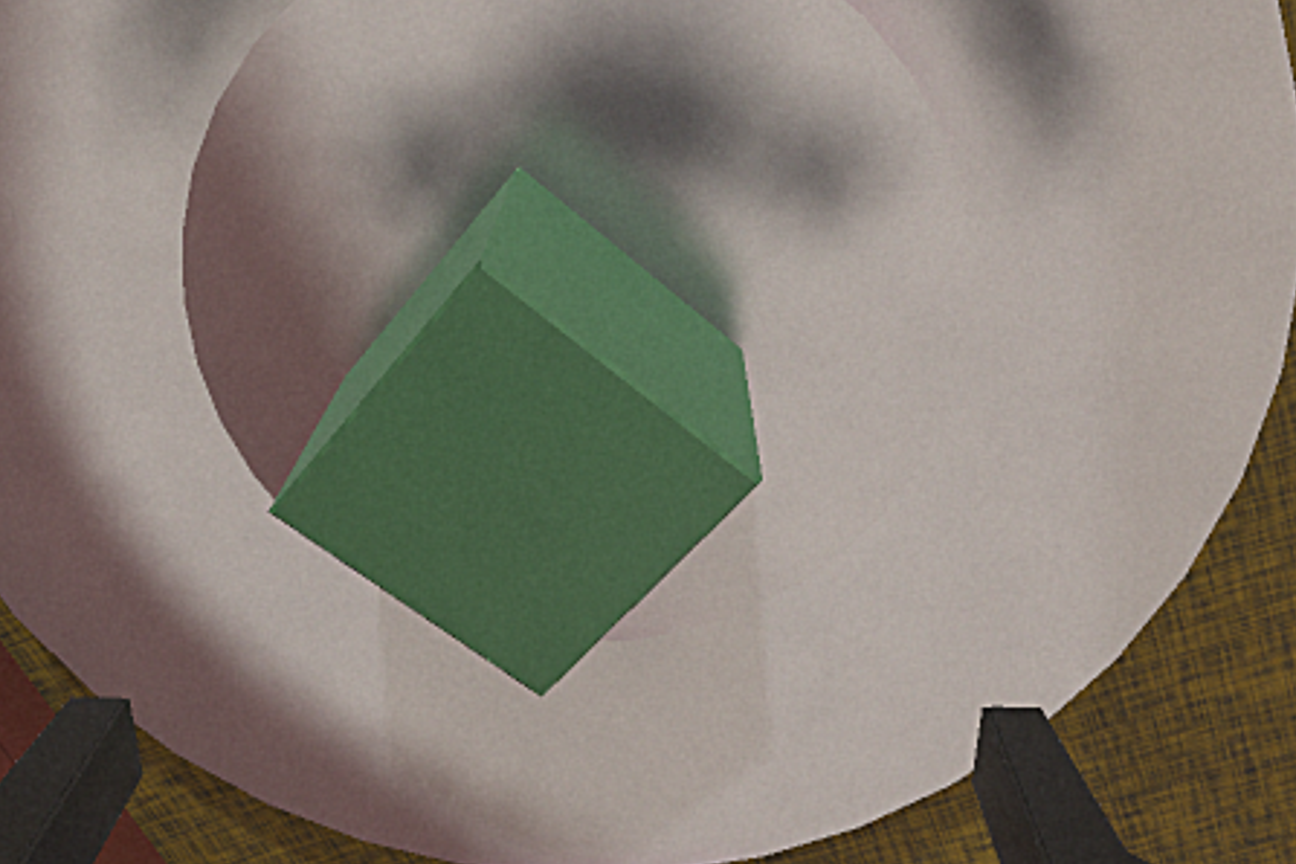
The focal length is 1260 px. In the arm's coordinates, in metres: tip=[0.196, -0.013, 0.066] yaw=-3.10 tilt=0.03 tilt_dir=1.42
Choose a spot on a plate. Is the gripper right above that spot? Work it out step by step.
Plate: pixel (714, 62)
Where the gripper would land: (583, 506)
Offset right in the picture ≈ 0.022 m
Offset up in the picture ≈ 0.060 m
Picture right, in the arm's axes = (cos(yaw), sin(yaw)) = (cos(-3.10), sin(-3.10)) = (-0.999, -0.042)
Picture up, in the arm's axes = (-sin(yaw), cos(yaw)) = (0.042, -0.999)
Move = offset right · picture right + offset up · picture up = 0.022 · (-0.999, -0.042) + 0.060 · (0.042, -0.999) = (-0.019, -0.061) m
Target = tip + move = (0.196, -0.013) + (-0.019, -0.061) = (0.177, -0.074) m
Length of the move = √((-0.019)² + (-0.061)²) = 0.064 m
Lined up (within 0.02 m)? 0.064 ≥ 0.02, so no
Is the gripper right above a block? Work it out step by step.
Block: pixel (529, 442)
Where the gripper would land: (583, 506)
Offset right in the picture ≈ -0.008 m
Offset up in the picture ≈ 0.011 m
Picture right, in the arm's axes = (cos(yaw), sin(yaw)) = (cos(-3.10), sin(-3.10)) = (-0.999, -0.042)
Picture up, in the arm's axes = (-sin(yaw), cos(yaw)) = (0.042, -0.999)
Move = offset right · picture right + offset up · picture up = -0.008 · (-0.999, -0.042) + 0.011 · (0.042, -0.999) = (0.008, -0.011) m
Target = tip + move = (0.196, -0.013) + (0.008, -0.011) = (0.204, -0.024) m
Length of the move = √(0.008² + (-0.011)²) = 0.014 m
Lined up (within 0.02 m)? 0.014 < 0.02, so yes
